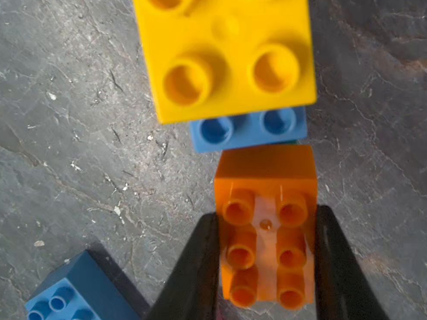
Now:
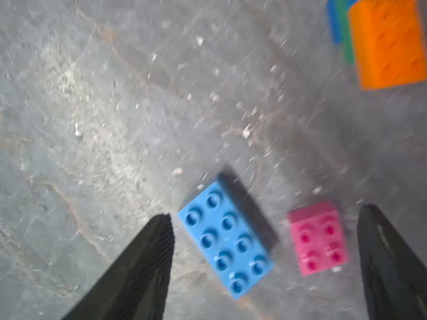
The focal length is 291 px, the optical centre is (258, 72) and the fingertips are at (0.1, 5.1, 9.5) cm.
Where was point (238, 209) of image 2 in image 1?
[93, 306]
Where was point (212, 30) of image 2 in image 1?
[67, 84]
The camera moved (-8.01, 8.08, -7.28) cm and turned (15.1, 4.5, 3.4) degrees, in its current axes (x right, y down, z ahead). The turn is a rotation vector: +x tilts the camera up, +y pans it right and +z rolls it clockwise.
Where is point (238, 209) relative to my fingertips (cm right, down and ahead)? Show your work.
Match in image 1: (93, 306)
Lens distortion: small
With the camera's turn undone = (93, 306) rotated by (-15.1, -4.5, -3.4) degrees = (20, 510)
Parallax in y = 510 − 209 = 301 px
Pixels from centre = 510 − 72 = 438 px
Depth = (focal length × move down − pixels from centre × move ahead) ÷ parallax = (291 × 8.08 − 438 × (-7.28)) ÷ 301 = (2351.28 − (-3188.64)) ÷ 301 = 5539.92 ÷ 301 = 18.4 cm
Right of the camera ≈ -1.3 cm
Down from the camera ≈ 8.1 cm
Offset = (right, down, depth) − fingertips = (-1.3, 8.1, 18.4) − (0.1, 5.1, 9.5) = (-1.4, 3.0, 8.9) cm
Between the fingers? no
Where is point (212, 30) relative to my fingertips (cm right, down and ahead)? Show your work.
Match in image 1: (67, 84)
Lens distortion: small
With the camera's turn undone = (67, 84) rotated by (-15.1, -4.5, -3.4) degrees = (24, 180)
Parallax in x = 24 − 212 = -188 px
Pixels from centre = 24 − 258 = -234 px
Depth = (focal length × move right − pixels from centre × move ahead) ÷ parallax = (291 × (-8.01) − (-234) × (-7.28)) ÷ (-188) = (-2330.91 − 1703.52) ÷ (-188) = -4034.43 ÷ (-188) = 21.5 cm
Right of the camera ≈ -3.4 cm
Down from the camera ≈ -2.9 cm
Offset = (right, down, depth) − fingertips = (-3.4, -2.9, 21.5) − (0.1, 5.1, 9.5) = (-3.5, -8.0, 12.0) cm
Between the fingers? no
